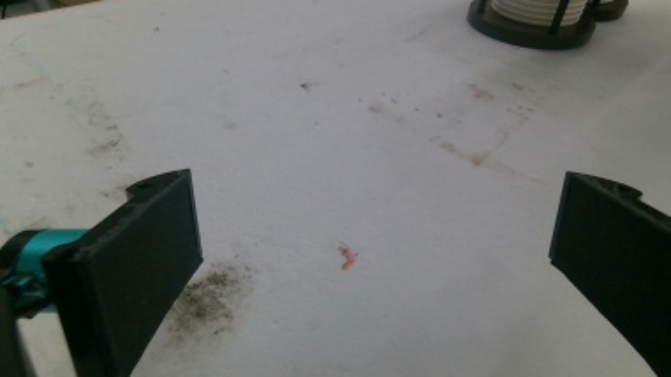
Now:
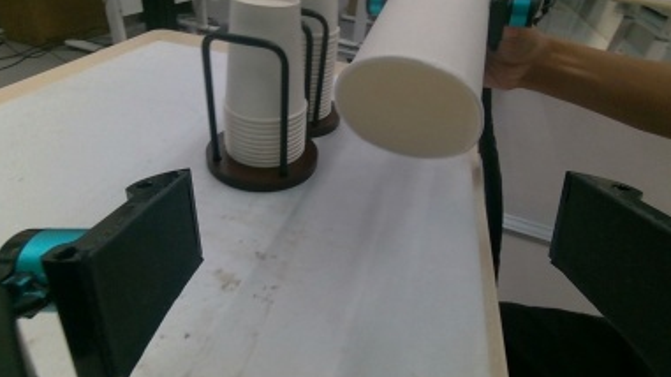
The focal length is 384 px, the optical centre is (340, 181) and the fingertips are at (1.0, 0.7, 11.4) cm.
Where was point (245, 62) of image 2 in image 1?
out of view
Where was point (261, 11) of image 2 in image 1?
out of view
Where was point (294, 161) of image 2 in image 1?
[568, 25]
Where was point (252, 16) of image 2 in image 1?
out of view
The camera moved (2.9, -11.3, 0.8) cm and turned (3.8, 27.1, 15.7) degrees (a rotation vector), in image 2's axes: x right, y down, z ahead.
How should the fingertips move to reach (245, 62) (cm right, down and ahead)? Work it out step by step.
In image 1: out of view, so can't triangulate
Estimated depth ~ 30.4 cm
Right of the camera = (x - centre x) * depth / focal length = (245 - 340) * 30.4 / 384 = -7.5 cm
Down from the camera = (y - centre y) * depth / focal length = (62 - 181) * 30.4 / 384 = -9.4 cm
Offset = (right, down, depth) - fingertips = (-7.5, -9.4, 30.4) - (1.0, 0.7, 11.4) = (-8.5, -10.1, 19.0) cm
Between the fingers? no
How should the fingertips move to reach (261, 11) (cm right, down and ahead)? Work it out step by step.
In image 1: out of view, so can't triangulate
Estimated depth ~ 28.4 cm
Right of the camera = (x - centre x) * depth / focal length = (261 - 340) * 28.4 / 384 = -5.8 cm
Down from the camera = (y - centre y) * depth / focal length = (11 - 181) * 28.4 / 384 = -12.6 cm
Offset = (right, down, depth) - fingertips = (-5.8, -12.6, 28.4) - (1.0, 0.7, 11.4) = (-6.8, -13.3, 17.0) cm
Between the fingers? no
